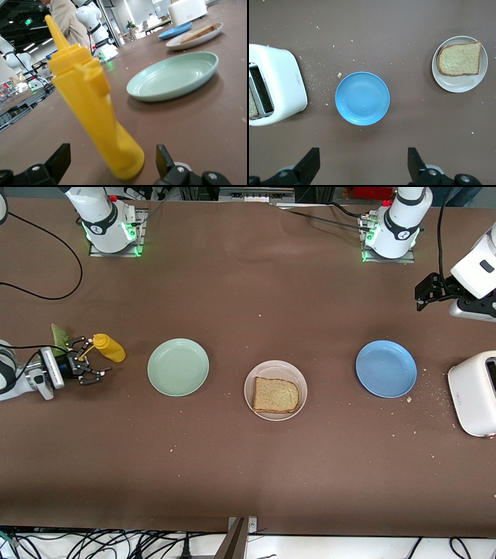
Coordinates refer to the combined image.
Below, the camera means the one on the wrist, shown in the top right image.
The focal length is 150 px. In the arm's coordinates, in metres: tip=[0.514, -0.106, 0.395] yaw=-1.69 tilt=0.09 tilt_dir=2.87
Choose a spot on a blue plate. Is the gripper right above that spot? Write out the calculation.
Blue plate: at (362, 98)
Where the gripper would land: (372, 92)
Gap right in the picture: about -0.037 m
Gap up in the picture: about -0.023 m
Picture right, in the arm's axes = (cos(yaw), sin(yaw)) = (cos(-1.69), sin(-1.69)) = (-0.119, -0.993)
Picture up, in the arm's axes = (-sin(yaw), cos(yaw)) = (0.993, -0.119)
Move = gap right * picture right + gap up * picture up = -0.037 * (-0.119, -0.993) + (-0.023) * (0.993, -0.119) = (-0.018, 0.039) m
Goal = tip + move = (0.514, -0.106) + (-0.018, 0.039) = (0.496, -0.067) m
Length of the move = sqrt((-0.018)^2 + 0.039^2) = 0.043 m
Lined up (within 0.02 m)? 0.043 >= 0.02, so no
